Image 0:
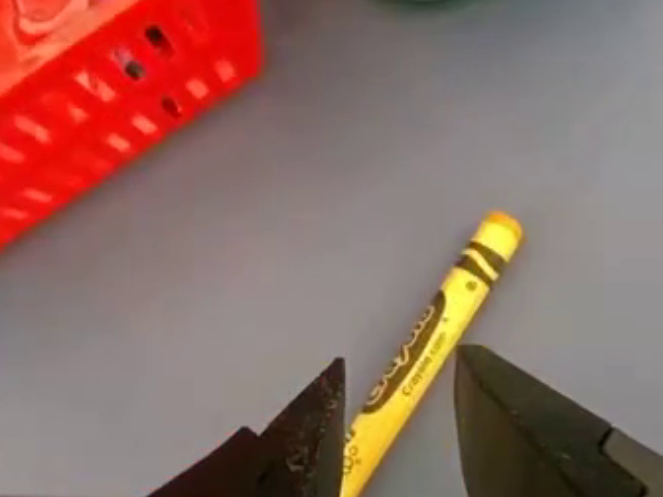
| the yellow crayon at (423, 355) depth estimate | 13 cm. |
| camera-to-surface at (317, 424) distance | 7 cm. |
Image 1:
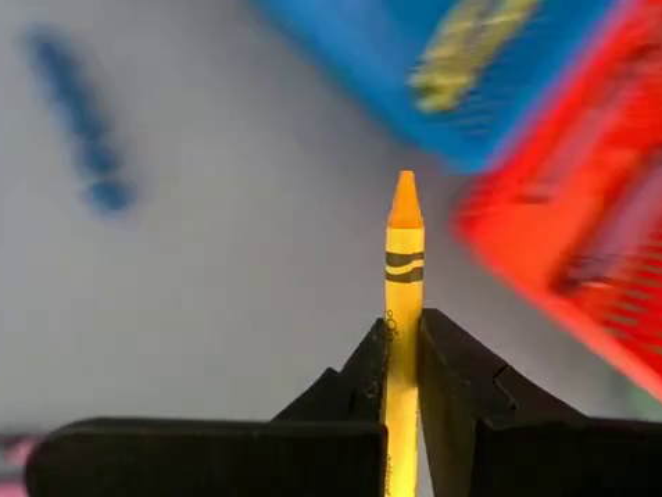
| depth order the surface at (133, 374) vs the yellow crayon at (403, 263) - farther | The surface at (133, 374). |
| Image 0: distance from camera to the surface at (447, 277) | 13 cm. |
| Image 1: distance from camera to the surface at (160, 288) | 18 cm. |
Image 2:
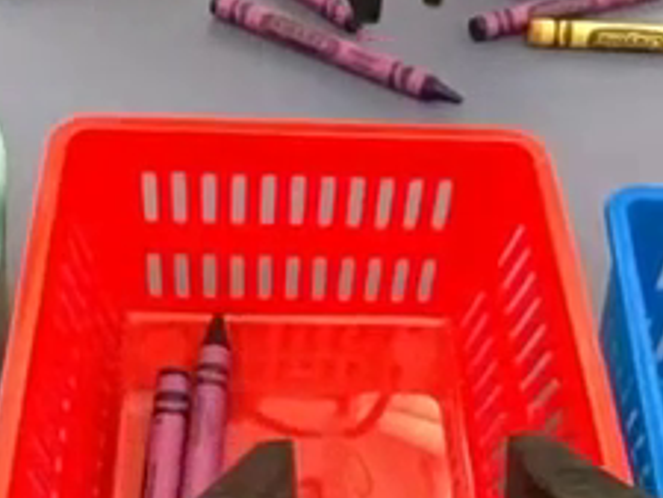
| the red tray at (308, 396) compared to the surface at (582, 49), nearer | The red tray at (308, 396). |
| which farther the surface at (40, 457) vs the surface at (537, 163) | The surface at (537, 163). |
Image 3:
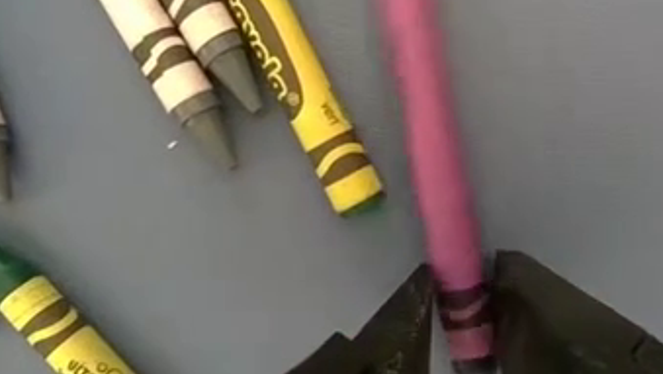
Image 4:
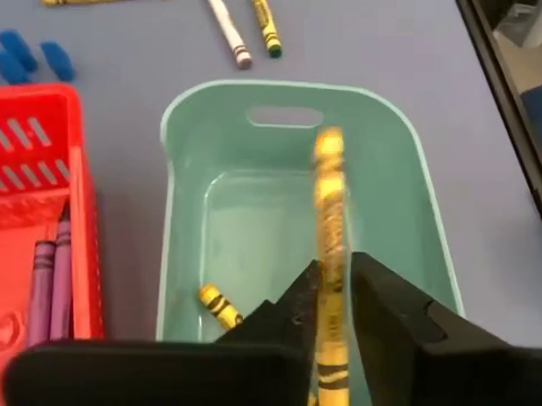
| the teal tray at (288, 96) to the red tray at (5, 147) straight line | 12 cm. |
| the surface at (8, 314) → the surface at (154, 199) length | 8 cm. |
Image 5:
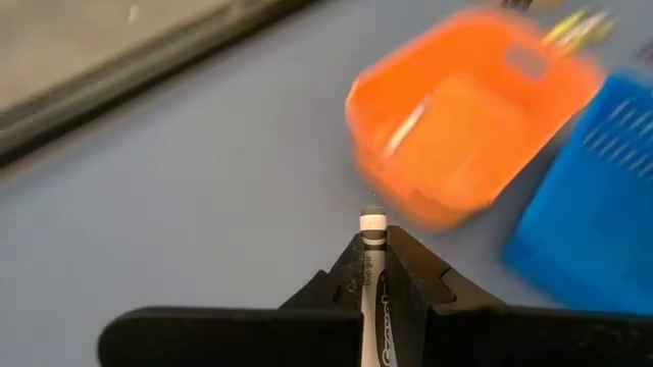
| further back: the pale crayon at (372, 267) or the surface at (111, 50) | The surface at (111, 50). |
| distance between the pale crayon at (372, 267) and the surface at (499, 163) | 19 cm. |
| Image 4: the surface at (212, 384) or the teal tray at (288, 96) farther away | The teal tray at (288, 96). |
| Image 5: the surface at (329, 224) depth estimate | 22 cm. |
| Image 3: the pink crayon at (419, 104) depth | 10 cm. |
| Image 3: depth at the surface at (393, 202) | 11 cm. |
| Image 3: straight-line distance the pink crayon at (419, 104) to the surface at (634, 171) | 4 cm. |
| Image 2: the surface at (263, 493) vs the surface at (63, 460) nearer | The surface at (263, 493). |
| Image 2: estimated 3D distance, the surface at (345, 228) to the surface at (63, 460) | 9 cm. |
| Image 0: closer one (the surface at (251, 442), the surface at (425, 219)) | The surface at (251, 442). |
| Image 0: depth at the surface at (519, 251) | 14 cm. |
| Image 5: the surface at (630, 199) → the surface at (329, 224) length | 22 cm. |
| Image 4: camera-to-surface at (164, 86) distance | 22 cm. |
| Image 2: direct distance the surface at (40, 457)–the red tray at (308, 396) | 8 cm. |
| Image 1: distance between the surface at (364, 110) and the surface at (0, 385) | 17 cm. |
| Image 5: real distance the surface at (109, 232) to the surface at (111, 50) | 18 cm. |
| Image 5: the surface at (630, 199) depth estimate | 23 cm. |
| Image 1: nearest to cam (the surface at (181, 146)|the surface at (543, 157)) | The surface at (181, 146). |
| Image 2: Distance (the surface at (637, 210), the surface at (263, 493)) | 15 cm. |
